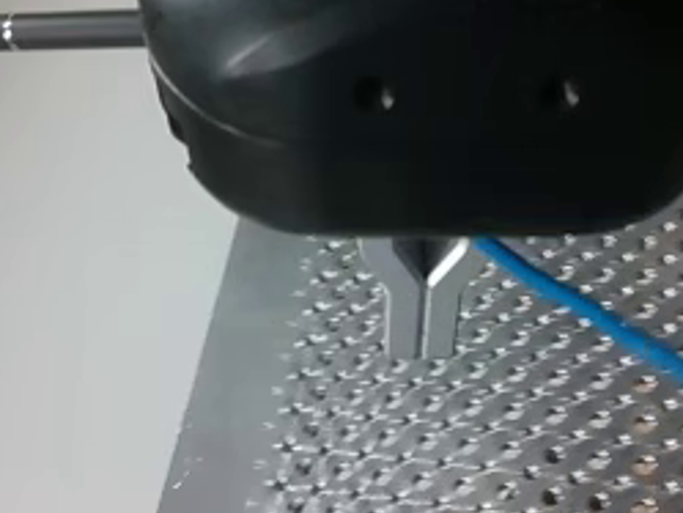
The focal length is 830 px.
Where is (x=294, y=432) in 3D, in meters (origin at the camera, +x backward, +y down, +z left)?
(-0.421, 0.089, 0.024)

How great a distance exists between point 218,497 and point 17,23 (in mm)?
462

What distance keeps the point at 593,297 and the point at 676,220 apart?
63 mm

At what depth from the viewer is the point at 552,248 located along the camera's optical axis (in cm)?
44.4

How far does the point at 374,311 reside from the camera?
0.447m

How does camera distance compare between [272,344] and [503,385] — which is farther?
[272,344]

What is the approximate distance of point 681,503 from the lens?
0.361 m

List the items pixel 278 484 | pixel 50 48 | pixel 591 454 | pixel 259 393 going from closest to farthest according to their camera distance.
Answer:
pixel 591 454 → pixel 278 484 → pixel 259 393 → pixel 50 48

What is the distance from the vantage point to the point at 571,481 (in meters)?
0.379

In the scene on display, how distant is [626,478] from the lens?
1.224 feet

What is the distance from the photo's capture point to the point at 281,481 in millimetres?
409

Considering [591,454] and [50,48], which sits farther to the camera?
[50,48]

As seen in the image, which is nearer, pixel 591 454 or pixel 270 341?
pixel 591 454

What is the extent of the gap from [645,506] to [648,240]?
0.461ft

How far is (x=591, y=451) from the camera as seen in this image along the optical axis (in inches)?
15.06

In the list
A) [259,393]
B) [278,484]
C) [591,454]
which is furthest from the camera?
[259,393]

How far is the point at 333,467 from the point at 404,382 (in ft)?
0.183

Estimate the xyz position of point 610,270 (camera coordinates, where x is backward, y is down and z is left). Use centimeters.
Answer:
(-43.0, 0.7, -13.9)

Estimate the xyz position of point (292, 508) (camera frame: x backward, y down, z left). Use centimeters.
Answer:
(-40.2, 12.3, 2.4)

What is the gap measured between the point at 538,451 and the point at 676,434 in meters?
0.062

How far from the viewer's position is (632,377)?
397 millimetres

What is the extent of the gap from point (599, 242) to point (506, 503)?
149 millimetres

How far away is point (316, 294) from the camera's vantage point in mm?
461
